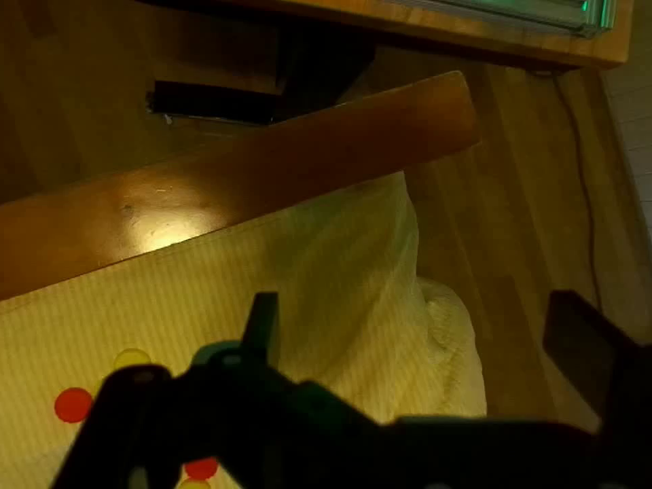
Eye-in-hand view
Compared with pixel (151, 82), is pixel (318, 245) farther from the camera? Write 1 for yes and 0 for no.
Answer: 0
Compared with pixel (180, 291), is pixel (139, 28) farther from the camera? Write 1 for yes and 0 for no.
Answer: 1
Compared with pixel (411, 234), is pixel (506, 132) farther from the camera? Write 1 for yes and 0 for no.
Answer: 1
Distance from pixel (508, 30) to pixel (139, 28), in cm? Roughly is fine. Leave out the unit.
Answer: 95
